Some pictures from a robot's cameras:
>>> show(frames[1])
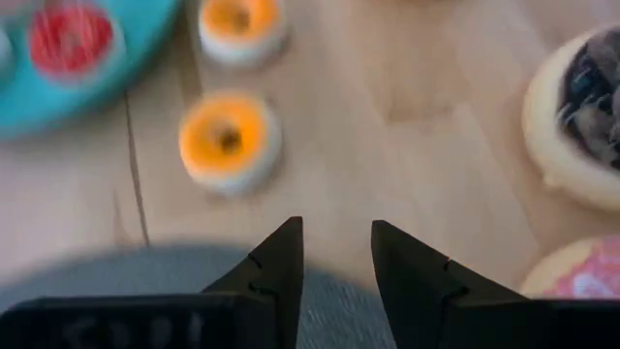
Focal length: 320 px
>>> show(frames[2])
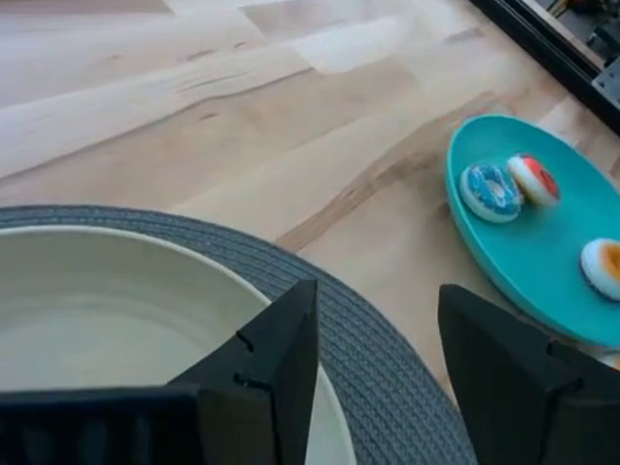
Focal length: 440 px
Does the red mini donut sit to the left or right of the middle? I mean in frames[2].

right

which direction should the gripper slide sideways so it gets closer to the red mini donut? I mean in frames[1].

left

